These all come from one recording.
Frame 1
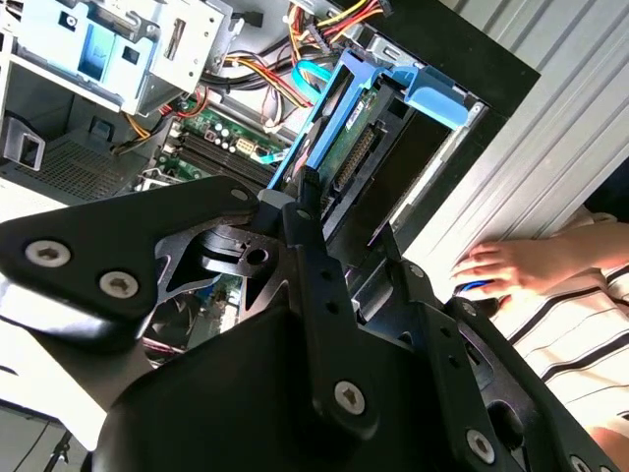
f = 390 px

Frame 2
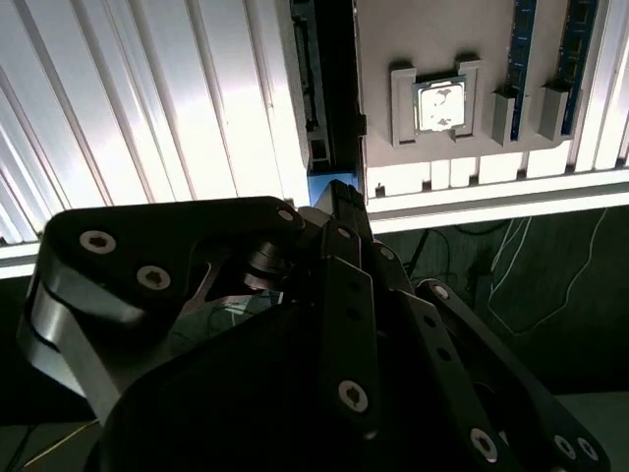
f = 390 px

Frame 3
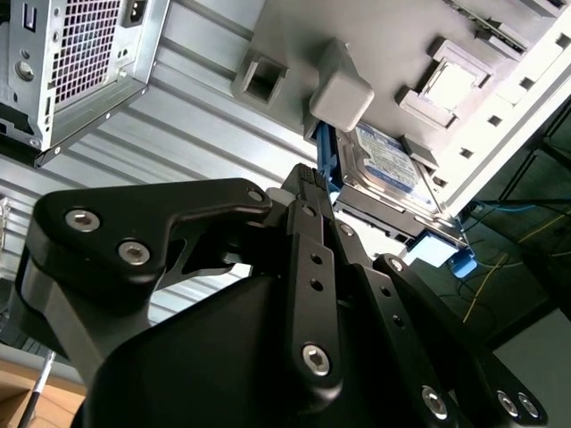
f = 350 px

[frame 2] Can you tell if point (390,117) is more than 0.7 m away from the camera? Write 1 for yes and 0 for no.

0

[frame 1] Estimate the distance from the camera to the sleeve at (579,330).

0.623 m

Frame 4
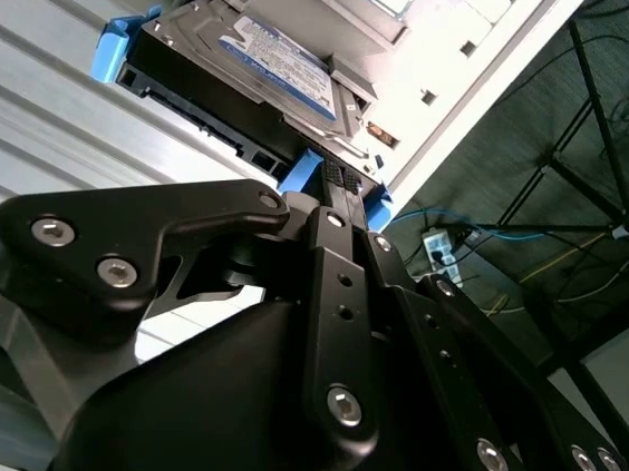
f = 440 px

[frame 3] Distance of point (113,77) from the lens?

0.292 m

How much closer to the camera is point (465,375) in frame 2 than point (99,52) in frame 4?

0.050 m

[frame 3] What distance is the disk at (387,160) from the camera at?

0.286 m

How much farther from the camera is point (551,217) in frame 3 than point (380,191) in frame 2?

0.972 m

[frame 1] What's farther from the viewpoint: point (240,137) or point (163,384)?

Point (240,137)

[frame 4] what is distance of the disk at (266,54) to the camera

0.204 m

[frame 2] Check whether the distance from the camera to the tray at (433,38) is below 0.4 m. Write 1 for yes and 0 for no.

1

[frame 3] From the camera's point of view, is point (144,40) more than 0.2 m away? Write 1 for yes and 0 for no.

1

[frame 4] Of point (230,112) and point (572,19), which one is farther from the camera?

Point (572,19)

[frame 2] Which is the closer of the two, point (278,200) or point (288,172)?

Point (278,200)

